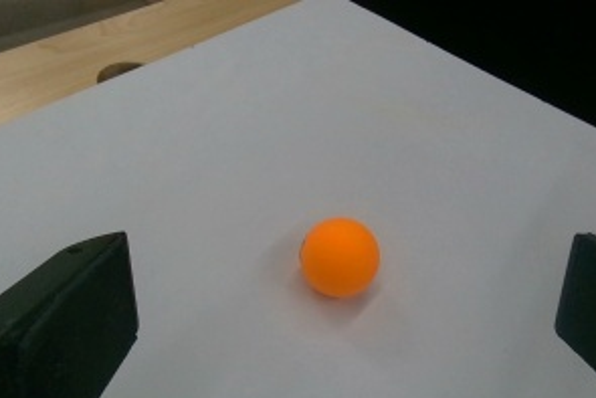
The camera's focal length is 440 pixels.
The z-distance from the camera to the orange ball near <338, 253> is 20.9 centimeters.
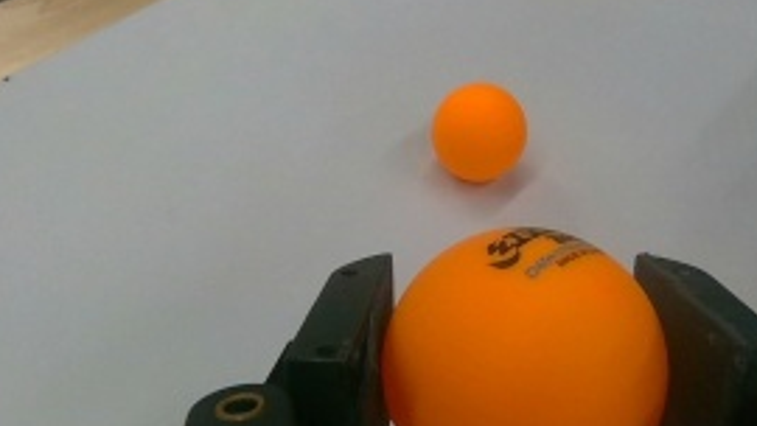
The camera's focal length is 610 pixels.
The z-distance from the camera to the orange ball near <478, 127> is 24.3 centimeters.
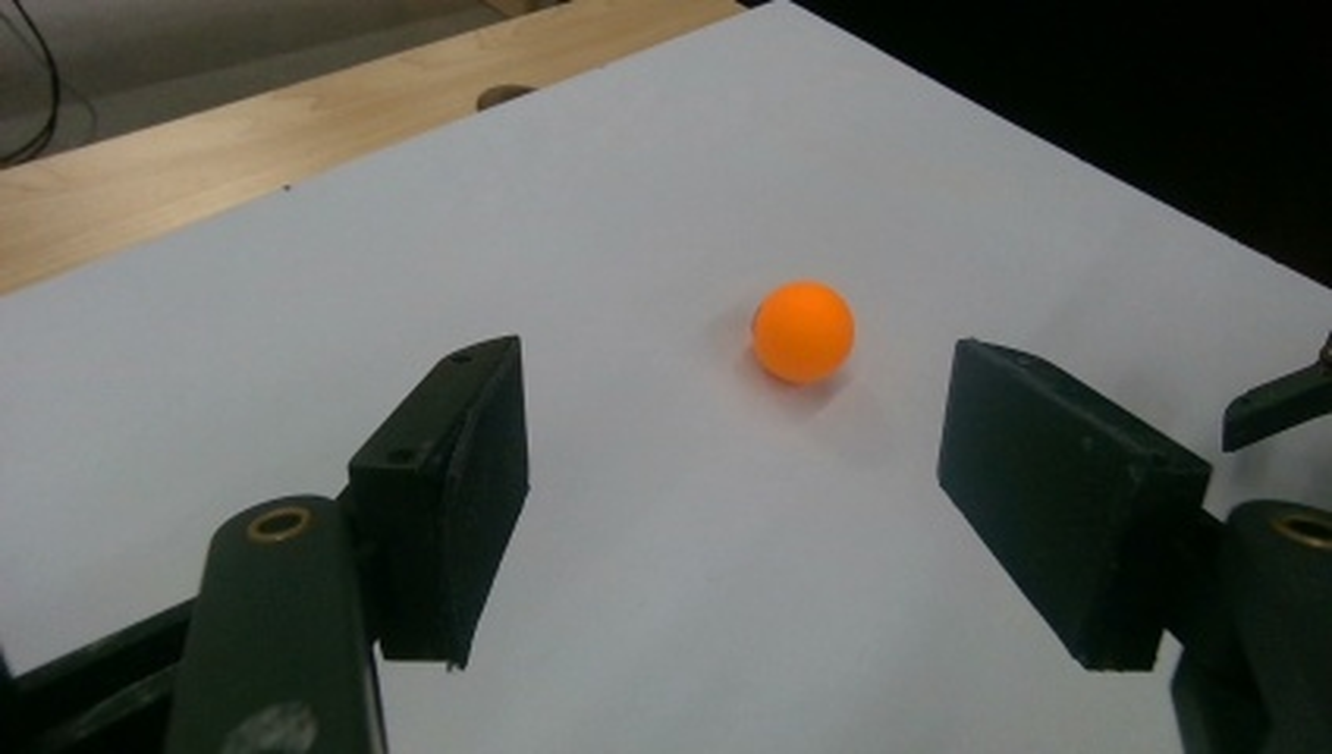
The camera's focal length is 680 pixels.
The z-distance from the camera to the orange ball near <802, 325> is 26.0 centimeters.
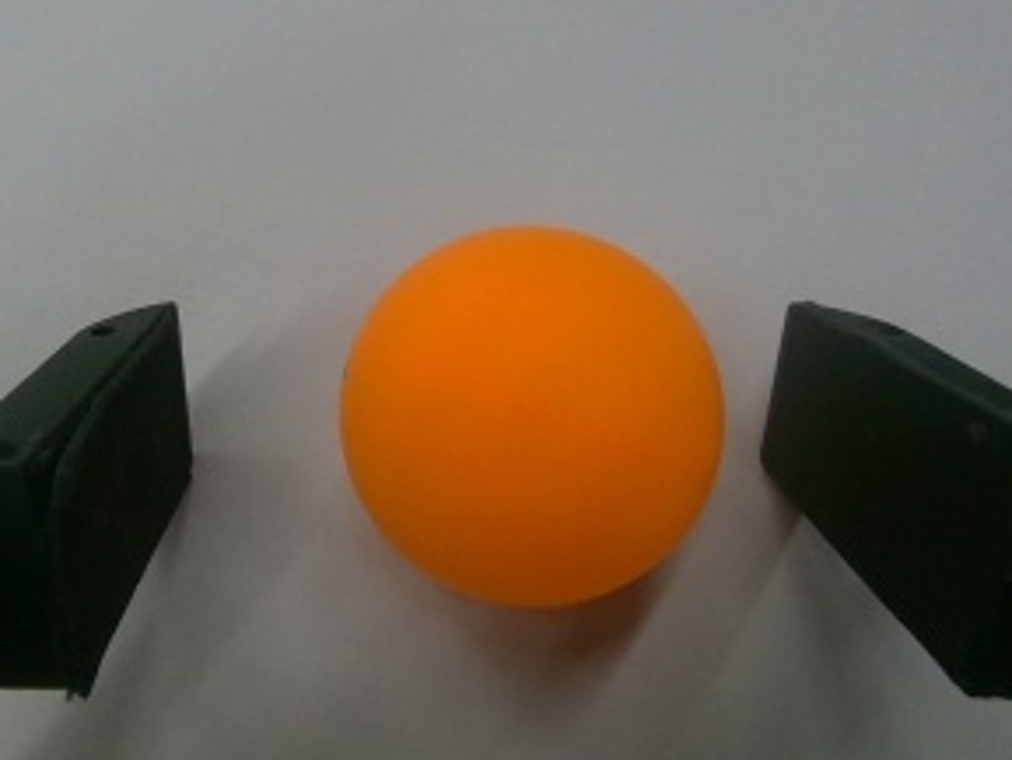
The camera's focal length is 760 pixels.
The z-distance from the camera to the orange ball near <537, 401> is 6.8 centimeters.
